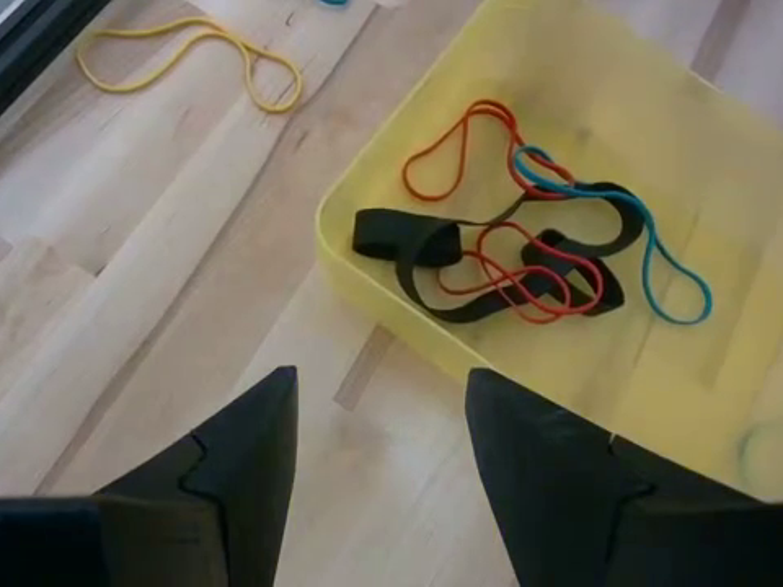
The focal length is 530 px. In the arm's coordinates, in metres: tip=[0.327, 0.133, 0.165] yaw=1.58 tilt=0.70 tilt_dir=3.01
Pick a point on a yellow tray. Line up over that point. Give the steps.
Yellow tray: at (726, 390)
Spot straight below the gripper: (322, 446)
Error right in the picture ≈ 0.219 m
Error up in the picture ≈ 0.029 m
Picture right, in the arm's axes = (cos(yaw), sin(yaw)) = (cos(1.58), sin(1.58)) = (-0.009, 1.000)
Picture up, in the arm's axes = (-sin(yaw), cos(yaw)) = (-1.000, -0.009)
Move = error right × picture right + error up × picture up = 0.219 × (-0.009, 1.000) + 0.029 × (-1.000, -0.009) = (-0.031, 0.219) m
Target = tip + move = (0.327, 0.133) + (-0.031, 0.219) = (0.296, 0.352) m
Distance to move = √((-0.031)² + 0.219²) = 0.221 m
Lined up before moving (within 0.02 m)? 0.221 ≥ 0.02, so no
